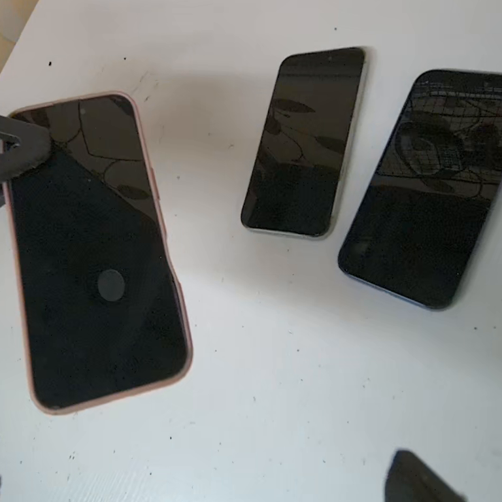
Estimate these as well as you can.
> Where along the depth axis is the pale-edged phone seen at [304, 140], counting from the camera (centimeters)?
About 33.4 centimeters
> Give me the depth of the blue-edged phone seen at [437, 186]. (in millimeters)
About 273 millimeters
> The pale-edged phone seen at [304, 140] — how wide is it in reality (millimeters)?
About 69 millimeters
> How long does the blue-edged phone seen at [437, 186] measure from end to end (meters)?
About 0.147 meters
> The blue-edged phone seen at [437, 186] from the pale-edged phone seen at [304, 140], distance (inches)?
About 3.8 inches
